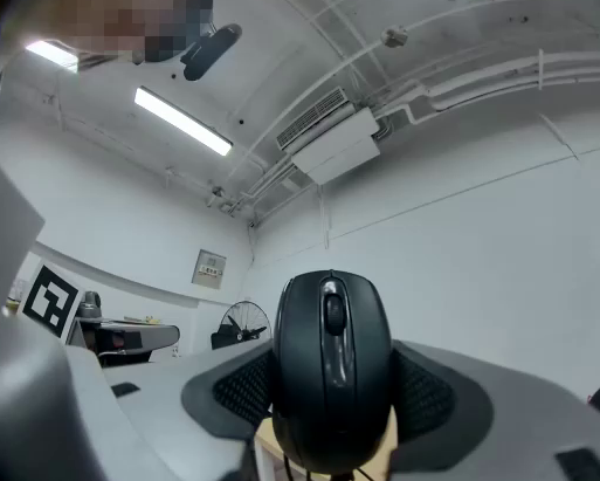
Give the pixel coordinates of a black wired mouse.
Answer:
(331, 365)

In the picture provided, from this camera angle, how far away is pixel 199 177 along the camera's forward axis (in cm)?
254.7

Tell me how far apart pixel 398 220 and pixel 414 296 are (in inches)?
26.92

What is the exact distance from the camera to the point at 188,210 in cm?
267.5

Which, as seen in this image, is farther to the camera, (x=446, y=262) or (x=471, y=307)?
(x=446, y=262)

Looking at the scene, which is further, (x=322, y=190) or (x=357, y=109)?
(x=322, y=190)

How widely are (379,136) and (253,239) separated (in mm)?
2633

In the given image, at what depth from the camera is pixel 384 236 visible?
145.3 centimetres

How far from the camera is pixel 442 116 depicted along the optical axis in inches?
54.47

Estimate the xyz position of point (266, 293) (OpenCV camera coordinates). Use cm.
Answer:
(-50.0, 75.0, 249.4)

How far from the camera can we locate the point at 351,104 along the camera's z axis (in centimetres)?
133.7

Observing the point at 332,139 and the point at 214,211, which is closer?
the point at 332,139

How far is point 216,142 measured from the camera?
167.3 centimetres

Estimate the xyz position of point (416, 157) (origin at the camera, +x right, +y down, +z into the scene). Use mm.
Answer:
(1156, -881, 1481)

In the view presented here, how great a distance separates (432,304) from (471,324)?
11.81 inches

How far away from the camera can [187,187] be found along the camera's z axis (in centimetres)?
270.0

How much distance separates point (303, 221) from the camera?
2.44 metres

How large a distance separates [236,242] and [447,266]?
9.867ft
